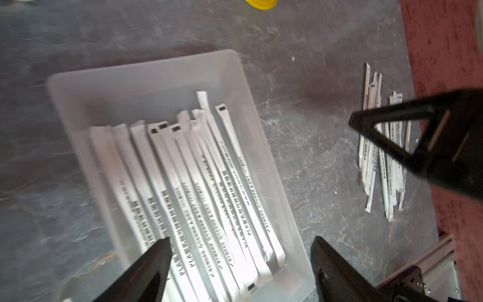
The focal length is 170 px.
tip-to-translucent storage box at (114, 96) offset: Left: 14.4 centimeters / up: 5.2 centimeters / forward: 13.8 centimeters.
